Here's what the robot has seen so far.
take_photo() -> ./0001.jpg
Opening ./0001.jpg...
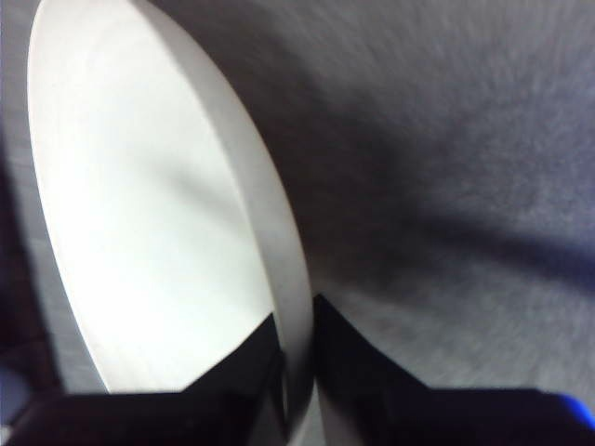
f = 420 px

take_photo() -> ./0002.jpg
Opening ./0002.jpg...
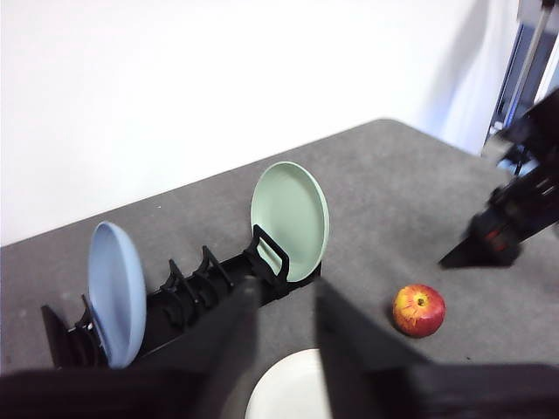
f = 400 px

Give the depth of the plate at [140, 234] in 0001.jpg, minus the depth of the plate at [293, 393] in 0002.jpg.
-31.9 centimetres
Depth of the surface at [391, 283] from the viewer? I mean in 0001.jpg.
about 16.3 centimetres
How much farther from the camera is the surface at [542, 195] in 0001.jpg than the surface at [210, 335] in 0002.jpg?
3.4 centimetres
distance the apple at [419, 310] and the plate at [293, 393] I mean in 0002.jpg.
about 20.9 centimetres
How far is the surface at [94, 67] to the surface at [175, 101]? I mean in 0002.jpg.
about 16.0 centimetres
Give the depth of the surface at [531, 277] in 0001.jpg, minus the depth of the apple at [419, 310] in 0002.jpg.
-42.8 centimetres
